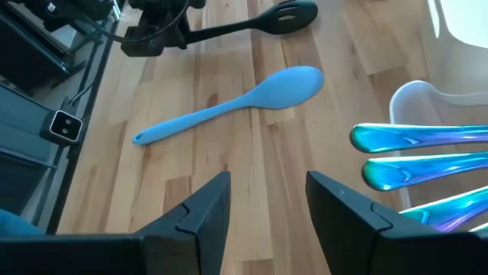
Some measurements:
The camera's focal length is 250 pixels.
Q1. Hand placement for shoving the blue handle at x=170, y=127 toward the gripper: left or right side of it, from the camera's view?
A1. Left.

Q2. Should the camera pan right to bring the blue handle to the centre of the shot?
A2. No.

